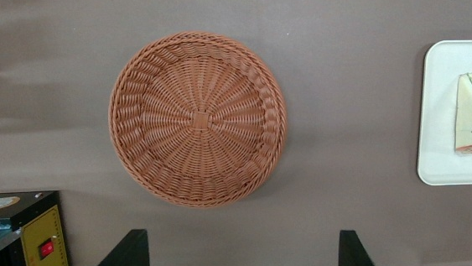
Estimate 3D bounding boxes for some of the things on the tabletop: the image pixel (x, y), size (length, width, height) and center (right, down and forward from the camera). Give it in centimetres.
1. round wicker basket: [198, 119], [28.2, 28.1, 5.5], [-6.0, -2.0, 56.9] cm

